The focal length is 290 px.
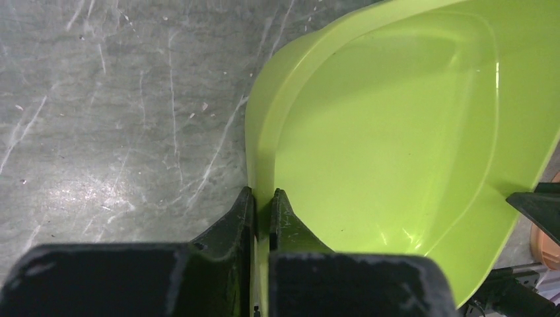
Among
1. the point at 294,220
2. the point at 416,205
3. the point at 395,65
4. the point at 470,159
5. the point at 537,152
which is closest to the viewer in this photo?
the point at 294,220

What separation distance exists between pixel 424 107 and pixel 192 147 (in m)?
0.22

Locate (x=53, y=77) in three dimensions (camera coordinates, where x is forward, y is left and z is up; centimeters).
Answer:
(19.9, 15.9, 5.8)

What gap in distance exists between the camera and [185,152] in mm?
246

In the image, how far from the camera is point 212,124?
24.9 cm

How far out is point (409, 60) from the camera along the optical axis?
0.776 feet

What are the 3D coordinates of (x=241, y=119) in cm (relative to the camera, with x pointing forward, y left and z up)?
(25.8, 3.4, 3.7)

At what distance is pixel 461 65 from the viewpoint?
0.26 m

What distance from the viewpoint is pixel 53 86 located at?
0.20m

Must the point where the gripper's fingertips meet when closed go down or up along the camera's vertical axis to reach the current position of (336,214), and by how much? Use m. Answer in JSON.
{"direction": "down", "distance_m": 0.035}

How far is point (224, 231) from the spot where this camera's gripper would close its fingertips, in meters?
0.06

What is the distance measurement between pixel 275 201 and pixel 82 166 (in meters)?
0.18

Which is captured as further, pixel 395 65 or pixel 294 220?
pixel 395 65

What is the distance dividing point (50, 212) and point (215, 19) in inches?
7.84

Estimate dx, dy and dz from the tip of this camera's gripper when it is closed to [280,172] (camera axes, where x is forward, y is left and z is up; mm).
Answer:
(81, -7, 8)

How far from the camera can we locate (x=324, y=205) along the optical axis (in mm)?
266

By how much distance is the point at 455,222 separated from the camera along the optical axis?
319mm

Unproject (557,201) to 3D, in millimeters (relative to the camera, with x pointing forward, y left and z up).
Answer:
(253, -249, -37)

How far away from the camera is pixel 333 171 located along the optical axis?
0.839 ft

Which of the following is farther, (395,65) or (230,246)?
(395,65)

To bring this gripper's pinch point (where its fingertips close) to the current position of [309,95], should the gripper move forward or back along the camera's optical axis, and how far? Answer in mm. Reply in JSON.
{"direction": "forward", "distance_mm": 66}

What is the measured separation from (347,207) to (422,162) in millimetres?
98

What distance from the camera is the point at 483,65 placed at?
259mm

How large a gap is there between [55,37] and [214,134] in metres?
0.13

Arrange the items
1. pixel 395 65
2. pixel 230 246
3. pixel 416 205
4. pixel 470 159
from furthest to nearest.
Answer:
pixel 416 205 > pixel 470 159 > pixel 395 65 > pixel 230 246

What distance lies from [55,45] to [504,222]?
0.42 meters

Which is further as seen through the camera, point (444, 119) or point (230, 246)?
point (444, 119)
